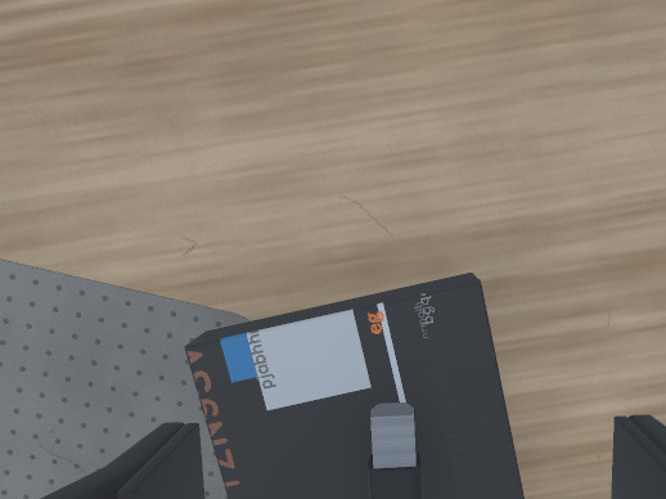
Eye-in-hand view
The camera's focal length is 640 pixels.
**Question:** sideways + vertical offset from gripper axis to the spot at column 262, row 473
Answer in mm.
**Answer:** 48 millimeters left, 38 millimeters down

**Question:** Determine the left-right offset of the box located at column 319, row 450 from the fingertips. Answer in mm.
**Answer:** 29 millimeters left

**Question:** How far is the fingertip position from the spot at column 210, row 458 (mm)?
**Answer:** Approx. 137 millimeters

